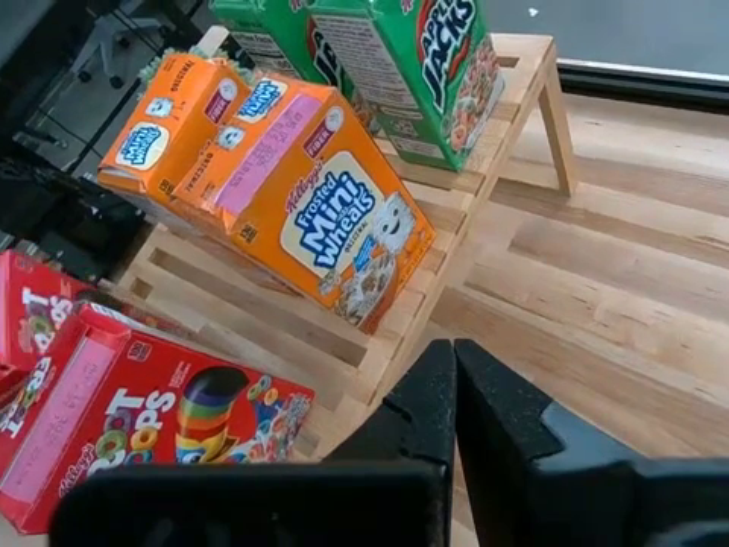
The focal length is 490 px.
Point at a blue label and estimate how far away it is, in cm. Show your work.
Position in the image: (337, 207)
Edges: (309, 249), (355, 180)
Size in pixels = sqrt((355 - 309)**2 + (249 - 180)**2) = 83 px
Physical size ~ 3.7 cm
Depth = focal length * physical size / size in pixels = 490 * 3.7 / 83 = 21.8 cm
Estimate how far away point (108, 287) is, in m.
0.663
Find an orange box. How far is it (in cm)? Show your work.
Position in the image: (298, 192)
Edges: (269, 268), (363, 128)
Size in pixels = sqrt((363 - 269)**2 + (268 - 128)**2) = 169 px
Physical size ~ 7.0 cm
Depth = focal length * physical size / size in pixels = 490 * 7.0 / 169 = 20.3 cm
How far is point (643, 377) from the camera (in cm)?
36.9
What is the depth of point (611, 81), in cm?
47.9
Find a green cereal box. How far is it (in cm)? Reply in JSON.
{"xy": [412, 44], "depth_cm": 22.8}
